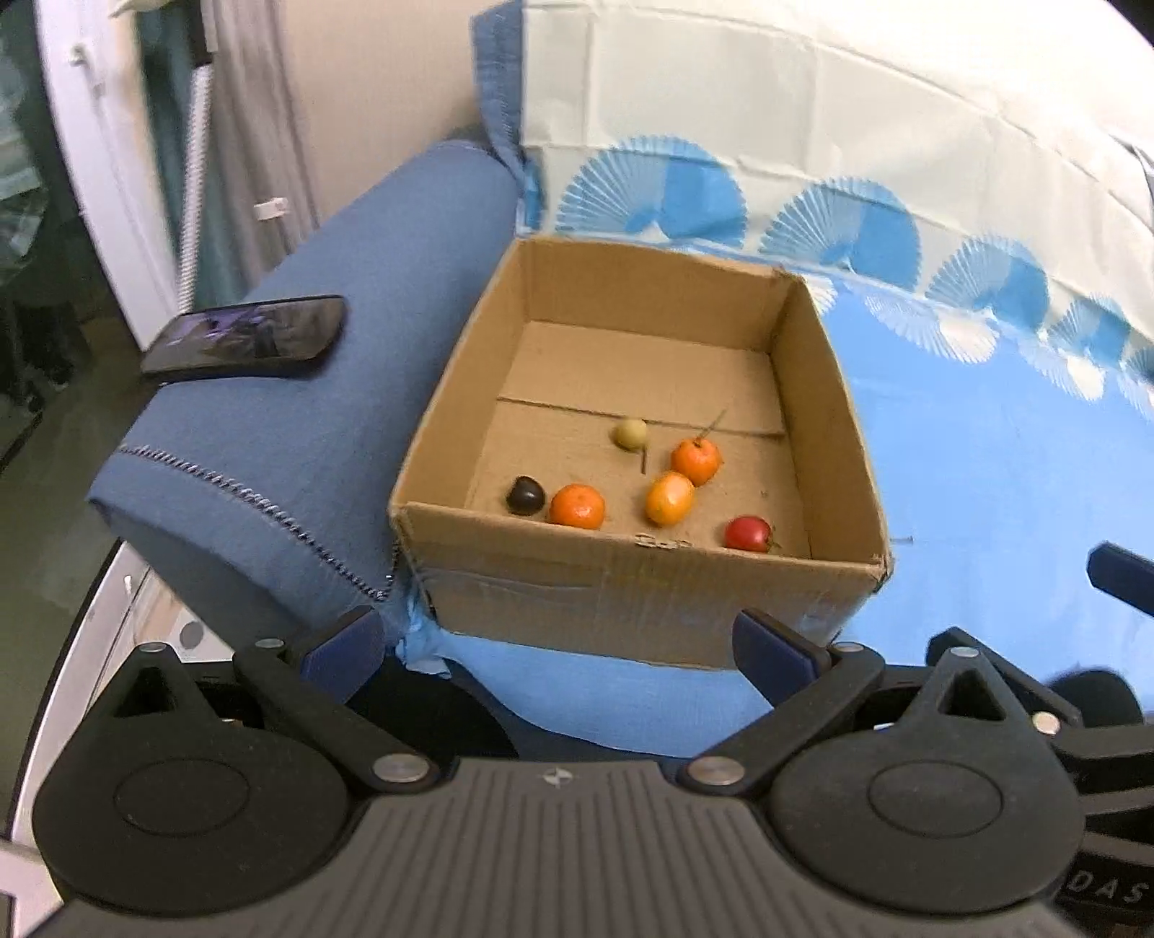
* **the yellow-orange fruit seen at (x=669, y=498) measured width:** 3 cm
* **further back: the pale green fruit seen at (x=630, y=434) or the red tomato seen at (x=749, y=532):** the pale green fruit
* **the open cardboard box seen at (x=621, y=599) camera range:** 30 cm
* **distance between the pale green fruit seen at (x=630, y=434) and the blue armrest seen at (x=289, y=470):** 27 cm
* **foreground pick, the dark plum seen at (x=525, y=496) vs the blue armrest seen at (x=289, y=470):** the blue armrest
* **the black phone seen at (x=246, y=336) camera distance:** 31 cm
